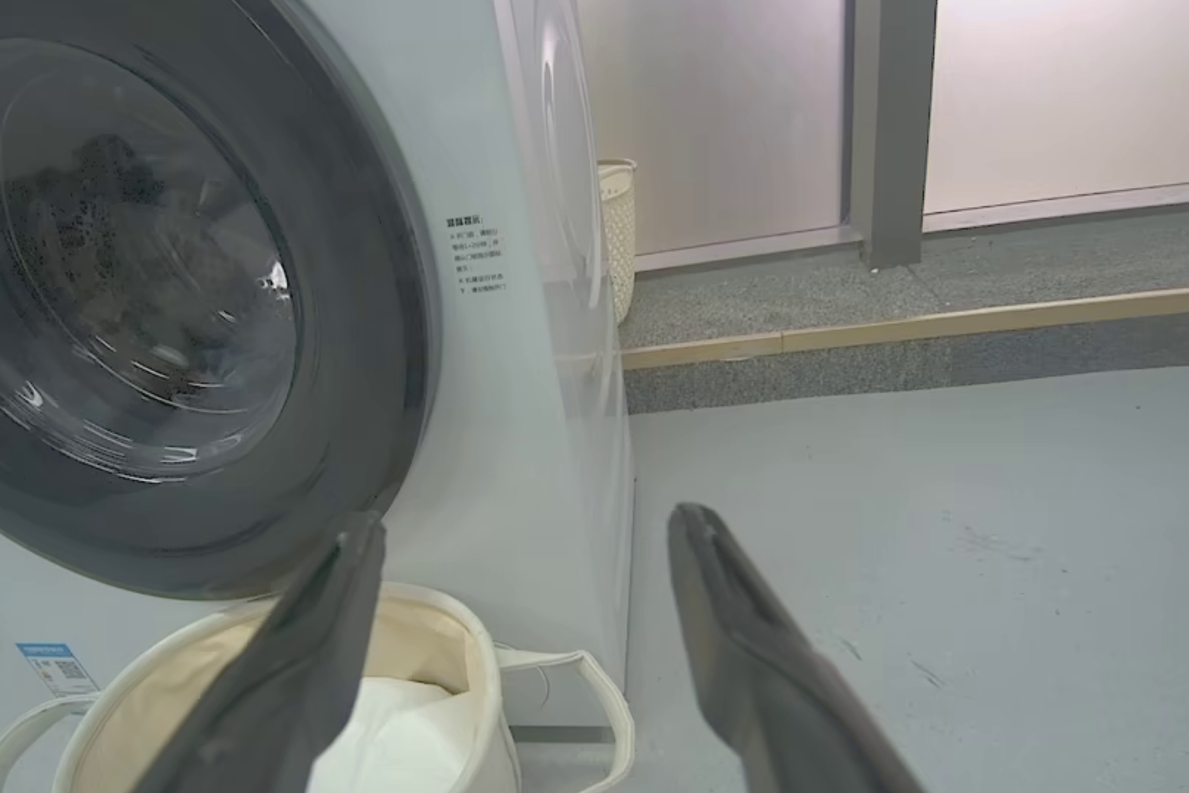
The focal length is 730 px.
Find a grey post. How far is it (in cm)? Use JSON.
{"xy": [879, 121], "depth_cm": 109.7}
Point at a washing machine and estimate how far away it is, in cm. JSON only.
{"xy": [140, 153], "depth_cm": 45.4}
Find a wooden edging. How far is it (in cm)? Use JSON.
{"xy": [755, 342], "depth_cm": 111.3}
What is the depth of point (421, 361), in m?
0.441
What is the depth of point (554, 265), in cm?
48.6
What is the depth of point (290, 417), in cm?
49.6
